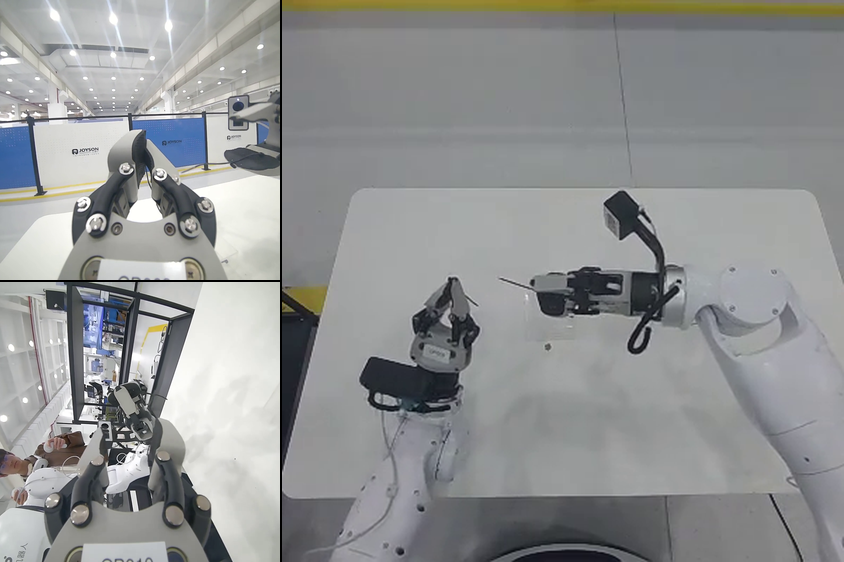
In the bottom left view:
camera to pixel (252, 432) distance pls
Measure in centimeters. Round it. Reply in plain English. Pixel (252, 432) has a depth from the camera of 24 centimeters.
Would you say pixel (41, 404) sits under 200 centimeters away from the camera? no
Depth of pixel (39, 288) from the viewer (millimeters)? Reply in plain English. The distance from the camera to pixel (39, 288) is 2123 millimeters.
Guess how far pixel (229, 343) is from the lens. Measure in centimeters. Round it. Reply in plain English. Seen from the camera, pixel (229, 343) lies at a depth of 27 centimeters.
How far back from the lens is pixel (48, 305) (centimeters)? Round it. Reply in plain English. Relative to the camera, pixel (48, 305) sits at a depth of 239 centimeters.
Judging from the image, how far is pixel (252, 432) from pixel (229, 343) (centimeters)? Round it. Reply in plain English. As the crow flies, pixel (252, 432) to pixel (229, 343) is 20 centimeters.
